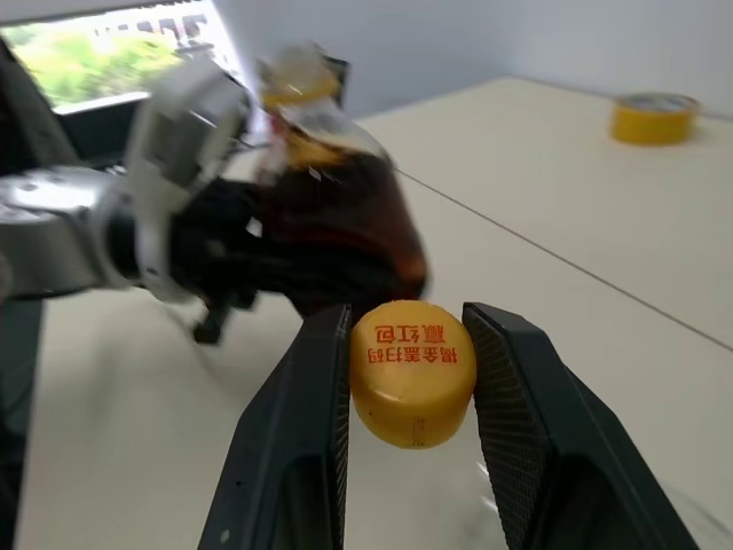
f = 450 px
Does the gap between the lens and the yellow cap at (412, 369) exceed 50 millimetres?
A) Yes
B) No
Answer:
A
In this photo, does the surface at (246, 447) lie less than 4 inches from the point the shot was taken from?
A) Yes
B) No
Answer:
A
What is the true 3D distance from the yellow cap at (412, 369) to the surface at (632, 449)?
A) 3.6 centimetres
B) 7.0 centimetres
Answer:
A
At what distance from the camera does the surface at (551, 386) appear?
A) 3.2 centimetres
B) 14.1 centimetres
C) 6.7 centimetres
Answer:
C
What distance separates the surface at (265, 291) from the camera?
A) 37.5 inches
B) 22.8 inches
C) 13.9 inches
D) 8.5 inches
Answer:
D
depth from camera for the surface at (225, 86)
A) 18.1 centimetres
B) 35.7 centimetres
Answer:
A
